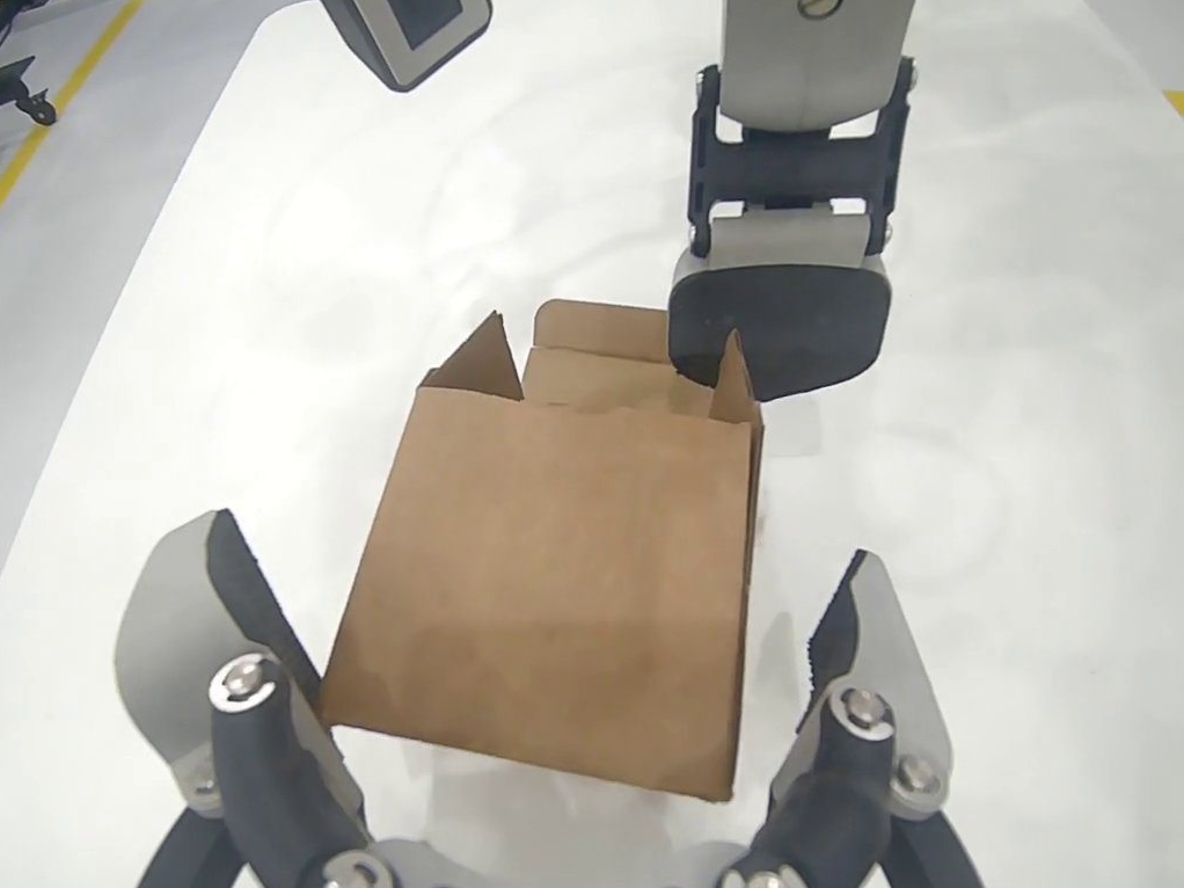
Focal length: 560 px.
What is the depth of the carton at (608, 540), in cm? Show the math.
Physical size ≈ 7.6 cm
Opposite edges: (382, 494), (750, 570)
Size in pixels = √((750 - 382)² + (570 - 494)²) = 376 px
Distance = focal length · physical size / size in pixels = 560 · 7.6 / 376 = 11.3 cm
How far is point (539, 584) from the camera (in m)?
0.104
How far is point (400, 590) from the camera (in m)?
0.107
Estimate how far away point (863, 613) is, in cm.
9.9
